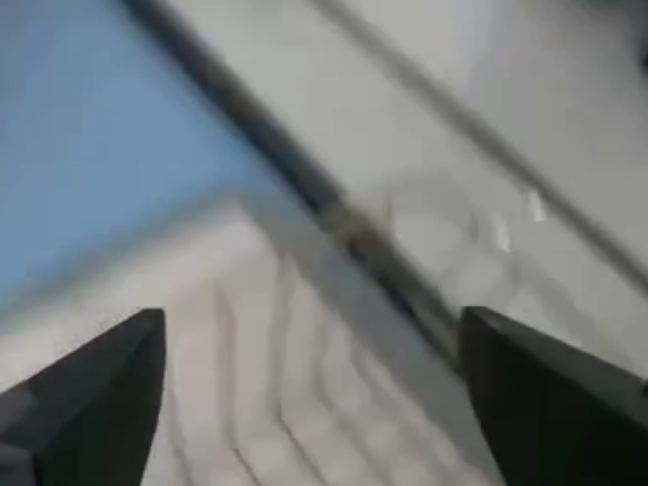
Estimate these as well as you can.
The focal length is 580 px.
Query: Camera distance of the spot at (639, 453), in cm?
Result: 6.7 cm.
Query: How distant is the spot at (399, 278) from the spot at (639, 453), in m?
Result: 0.299 m or so.
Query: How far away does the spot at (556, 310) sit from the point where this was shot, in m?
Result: About 1.514 m from the camera.
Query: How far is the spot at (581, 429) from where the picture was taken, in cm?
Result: The spot at (581, 429) sits about 7.6 cm away.
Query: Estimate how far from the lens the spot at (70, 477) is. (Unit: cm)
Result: Around 6.2 cm.
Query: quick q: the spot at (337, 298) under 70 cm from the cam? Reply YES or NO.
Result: YES.
